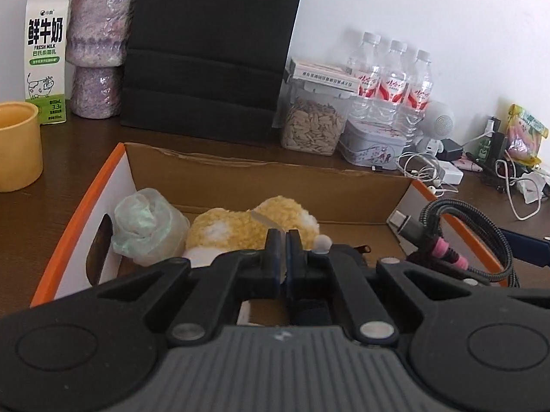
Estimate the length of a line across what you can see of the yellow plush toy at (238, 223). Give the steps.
Physical span ≈ 9.6 cm
Endpoints: (191, 225), (318, 221)
Span in pixels = √((318 − 191)² + (225 − 221)²) = 127 px
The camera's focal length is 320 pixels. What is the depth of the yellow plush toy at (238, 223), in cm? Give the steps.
Depth = focal length × physical span / span in pixels = 320 × 9.6 / 127 = 24.2 cm
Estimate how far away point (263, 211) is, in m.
0.233
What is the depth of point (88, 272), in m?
0.172
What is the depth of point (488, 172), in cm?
67.0
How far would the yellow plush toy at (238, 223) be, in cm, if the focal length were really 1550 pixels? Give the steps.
Depth = focal length × physical span / span in pixels = 1550 × 9.6 / 127 = 117.2 cm
